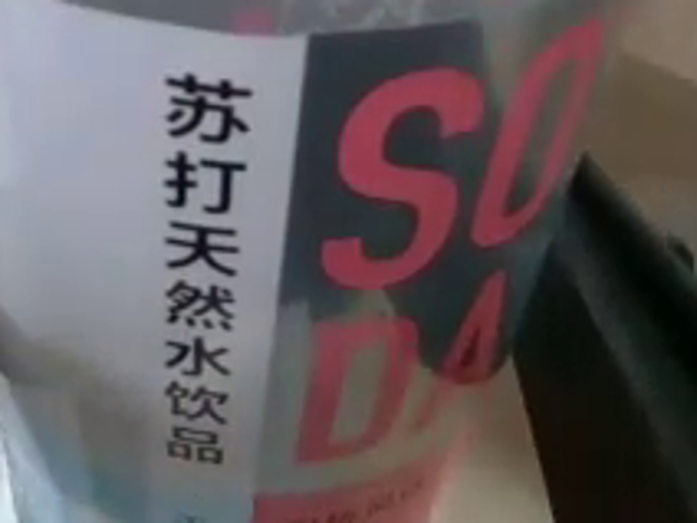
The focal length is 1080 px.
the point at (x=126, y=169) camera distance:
7.2cm
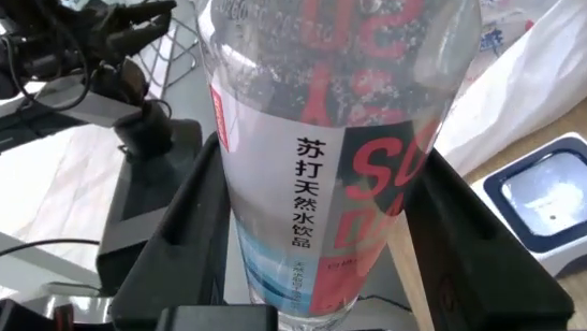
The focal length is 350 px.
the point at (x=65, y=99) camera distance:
44.7cm
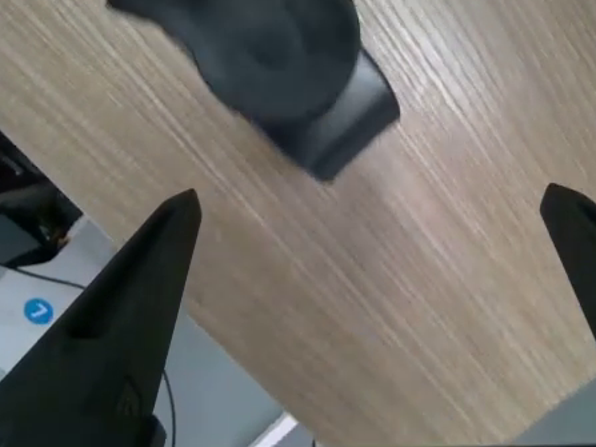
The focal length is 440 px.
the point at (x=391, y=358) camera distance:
25.6cm
